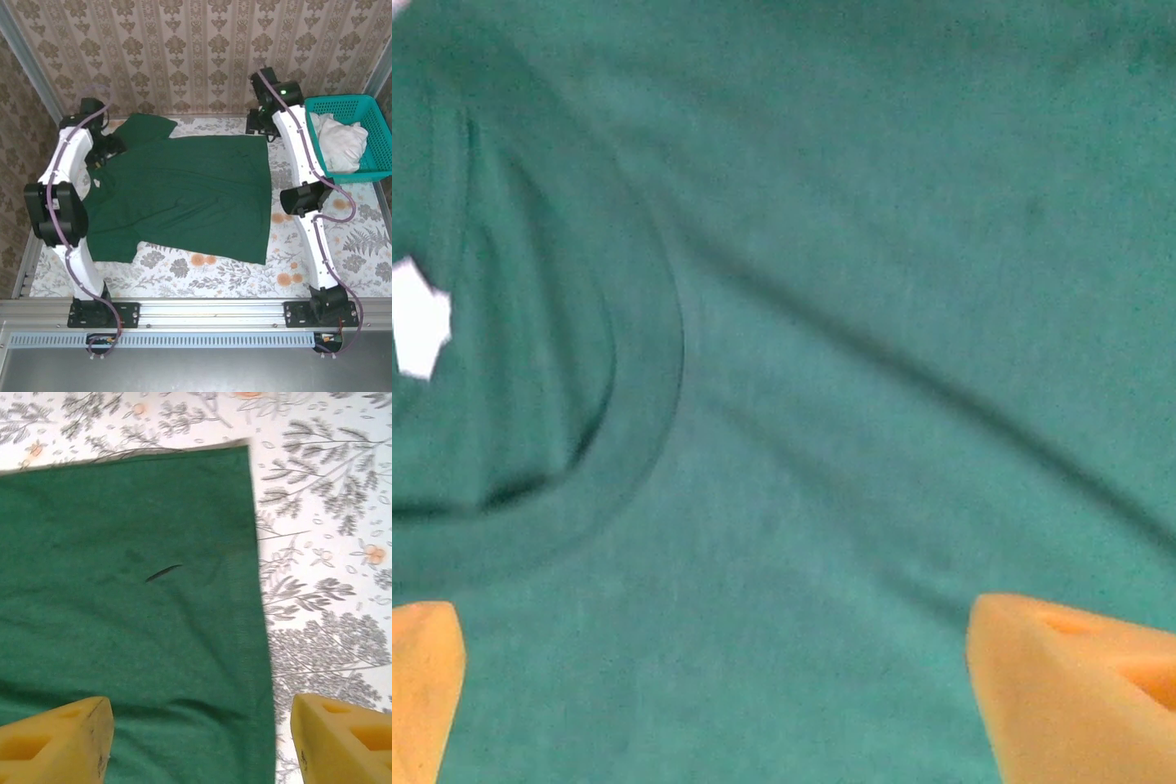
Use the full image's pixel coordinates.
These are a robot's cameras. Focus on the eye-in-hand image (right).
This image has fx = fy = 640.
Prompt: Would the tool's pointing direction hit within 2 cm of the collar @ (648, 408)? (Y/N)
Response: N.

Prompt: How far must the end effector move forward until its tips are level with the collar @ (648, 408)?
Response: 0.128 m.

